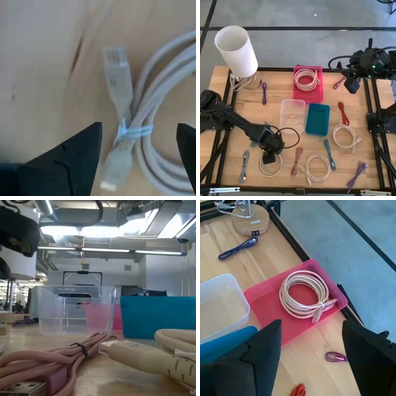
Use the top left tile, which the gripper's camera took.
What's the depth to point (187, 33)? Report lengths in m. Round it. Roughly 0.12 m from the viewpoint.
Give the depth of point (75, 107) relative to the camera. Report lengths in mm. The camera is 133 mm from point (75, 107).
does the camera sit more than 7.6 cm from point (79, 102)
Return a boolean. true
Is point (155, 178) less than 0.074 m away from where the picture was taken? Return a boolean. false
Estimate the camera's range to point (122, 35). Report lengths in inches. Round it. 5 in from the camera.
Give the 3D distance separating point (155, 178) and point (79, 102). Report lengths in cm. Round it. It comes to 9 cm.
